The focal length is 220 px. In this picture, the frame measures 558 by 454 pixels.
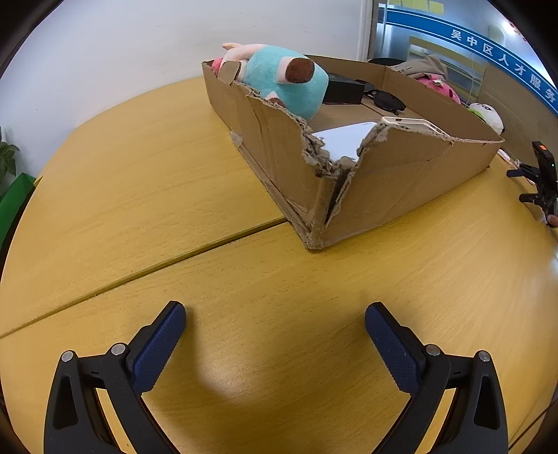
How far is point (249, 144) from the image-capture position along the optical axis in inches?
6.61

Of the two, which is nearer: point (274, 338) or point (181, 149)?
point (274, 338)

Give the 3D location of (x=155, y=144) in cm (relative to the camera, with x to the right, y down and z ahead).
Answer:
(-15.8, -12.5, 23.0)

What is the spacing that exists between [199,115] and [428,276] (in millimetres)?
357

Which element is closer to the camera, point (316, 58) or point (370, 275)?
point (370, 275)

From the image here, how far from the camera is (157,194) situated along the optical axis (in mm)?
168

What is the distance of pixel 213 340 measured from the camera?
100mm

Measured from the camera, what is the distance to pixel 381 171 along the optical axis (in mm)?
79

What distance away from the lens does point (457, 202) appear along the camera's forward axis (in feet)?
0.566

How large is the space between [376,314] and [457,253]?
0.376 feet

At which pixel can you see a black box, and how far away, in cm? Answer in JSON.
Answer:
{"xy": [344, 90], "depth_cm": 27.7}

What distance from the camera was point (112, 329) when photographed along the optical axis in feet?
0.318

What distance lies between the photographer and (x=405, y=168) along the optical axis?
8.4 cm

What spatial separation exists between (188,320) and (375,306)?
0.328 ft

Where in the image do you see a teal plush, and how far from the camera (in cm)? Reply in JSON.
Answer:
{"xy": [289, 80], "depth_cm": 15.4}

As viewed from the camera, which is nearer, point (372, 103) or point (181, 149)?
point (181, 149)

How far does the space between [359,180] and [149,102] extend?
1.917ft

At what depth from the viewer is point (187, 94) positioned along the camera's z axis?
15.53 inches

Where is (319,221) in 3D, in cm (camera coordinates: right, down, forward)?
(2.2, -0.9, 10.3)

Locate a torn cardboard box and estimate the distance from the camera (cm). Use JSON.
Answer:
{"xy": [401, 181], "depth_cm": 9.6}
